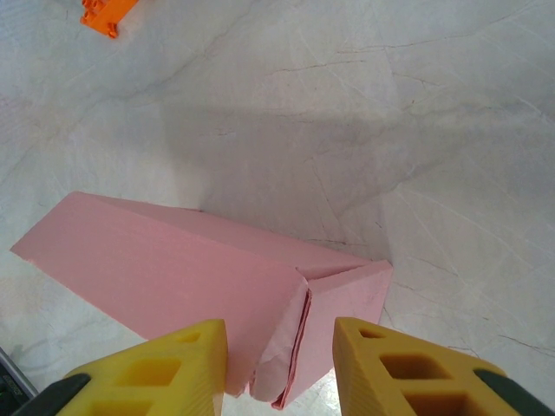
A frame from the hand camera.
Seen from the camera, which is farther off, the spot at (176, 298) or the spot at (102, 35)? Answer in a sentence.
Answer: In terms of distance to the camera, between the spot at (176, 298) and the spot at (102, 35) the larger belongs to the spot at (102, 35).
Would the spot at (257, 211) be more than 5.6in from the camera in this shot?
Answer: Yes.
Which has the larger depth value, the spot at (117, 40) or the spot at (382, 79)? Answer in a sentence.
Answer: Checking the spot at (117, 40) against the spot at (382, 79), the farther from the camera turns out to be the spot at (117, 40).
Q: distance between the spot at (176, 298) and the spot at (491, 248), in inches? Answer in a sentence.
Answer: The spot at (176, 298) and the spot at (491, 248) sit about 5.8in from each other.
